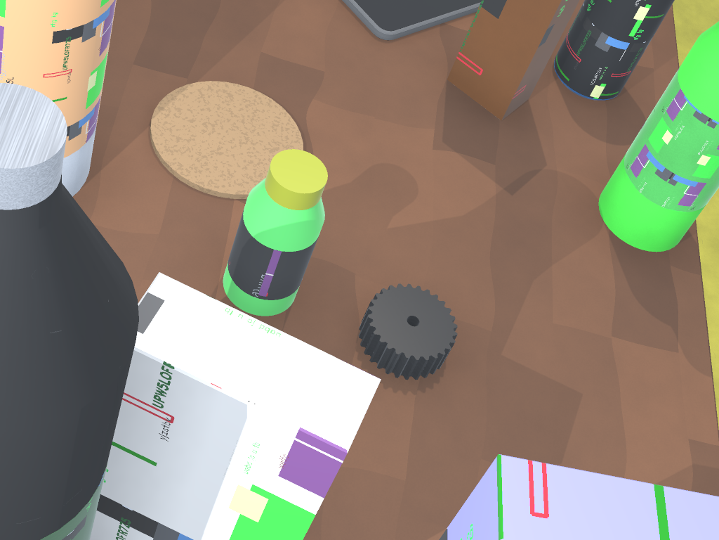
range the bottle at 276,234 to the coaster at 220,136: 5.7 inches
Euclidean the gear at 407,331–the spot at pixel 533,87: 9.9 inches
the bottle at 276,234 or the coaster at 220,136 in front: The bottle
